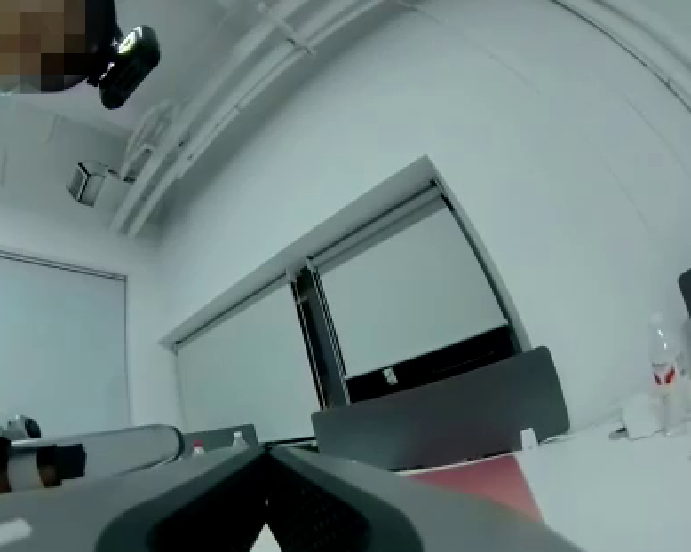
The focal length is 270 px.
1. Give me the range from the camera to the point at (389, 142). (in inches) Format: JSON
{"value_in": 43.8}
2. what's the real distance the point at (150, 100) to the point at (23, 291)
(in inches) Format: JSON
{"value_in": 71.8}
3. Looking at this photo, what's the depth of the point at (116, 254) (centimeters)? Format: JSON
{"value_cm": 166.5}
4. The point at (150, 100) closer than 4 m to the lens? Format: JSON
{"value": true}
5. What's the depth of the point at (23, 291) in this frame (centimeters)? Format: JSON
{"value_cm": 93.2}
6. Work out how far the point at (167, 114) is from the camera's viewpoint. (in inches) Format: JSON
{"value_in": 57.7}
